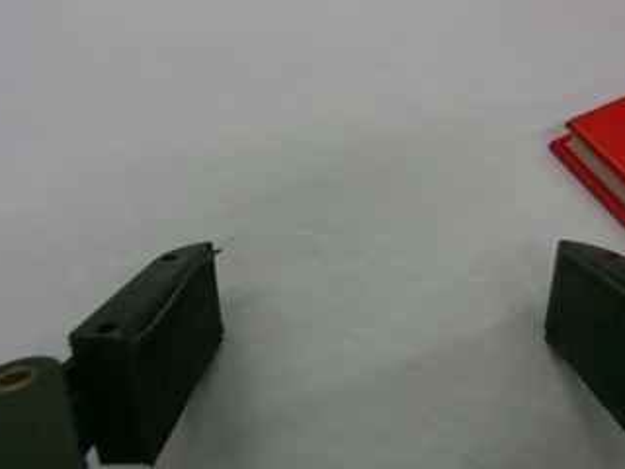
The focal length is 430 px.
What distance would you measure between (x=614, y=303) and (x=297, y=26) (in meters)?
0.139

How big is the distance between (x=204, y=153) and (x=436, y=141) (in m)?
0.070

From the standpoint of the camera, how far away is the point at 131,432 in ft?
0.208

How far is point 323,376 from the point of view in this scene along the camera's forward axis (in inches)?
3.80

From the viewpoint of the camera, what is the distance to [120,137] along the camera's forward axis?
13.6cm

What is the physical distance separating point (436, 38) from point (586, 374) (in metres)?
0.125

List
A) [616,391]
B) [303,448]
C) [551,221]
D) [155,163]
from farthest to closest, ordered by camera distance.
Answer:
[155,163] → [551,221] → [303,448] → [616,391]

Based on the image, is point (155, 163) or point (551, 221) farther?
point (155, 163)

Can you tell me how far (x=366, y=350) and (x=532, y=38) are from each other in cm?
12.9

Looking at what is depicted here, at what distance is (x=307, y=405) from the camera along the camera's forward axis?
0.094 metres

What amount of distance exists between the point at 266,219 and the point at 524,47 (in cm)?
11.2

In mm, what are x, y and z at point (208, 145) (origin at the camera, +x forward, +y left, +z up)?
(133, 31, 27)

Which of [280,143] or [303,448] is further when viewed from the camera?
[280,143]

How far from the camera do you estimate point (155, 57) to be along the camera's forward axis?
154 mm

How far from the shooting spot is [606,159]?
0.106 metres

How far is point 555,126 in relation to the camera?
0.126 metres

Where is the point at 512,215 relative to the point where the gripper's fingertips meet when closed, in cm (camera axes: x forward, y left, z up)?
(0.0, -3.5, 1.3)

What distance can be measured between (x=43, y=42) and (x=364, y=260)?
142 millimetres

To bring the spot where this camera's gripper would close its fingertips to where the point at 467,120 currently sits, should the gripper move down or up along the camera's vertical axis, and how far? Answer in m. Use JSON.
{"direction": "up", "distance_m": 0.044}

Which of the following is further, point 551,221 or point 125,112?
point 125,112

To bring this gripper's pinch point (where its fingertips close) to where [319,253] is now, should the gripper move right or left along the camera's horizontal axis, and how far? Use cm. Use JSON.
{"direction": "left", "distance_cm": 1.8}

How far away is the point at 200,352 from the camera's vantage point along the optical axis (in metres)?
0.082

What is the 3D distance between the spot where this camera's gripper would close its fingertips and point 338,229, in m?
0.016

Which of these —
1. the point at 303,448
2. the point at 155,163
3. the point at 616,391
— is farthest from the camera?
the point at 155,163

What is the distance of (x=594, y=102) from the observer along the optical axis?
0.130 metres

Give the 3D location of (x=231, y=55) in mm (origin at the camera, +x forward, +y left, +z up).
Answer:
(152, 28, 63)

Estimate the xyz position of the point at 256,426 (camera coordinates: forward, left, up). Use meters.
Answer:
(0.093, 0.012, -0.042)
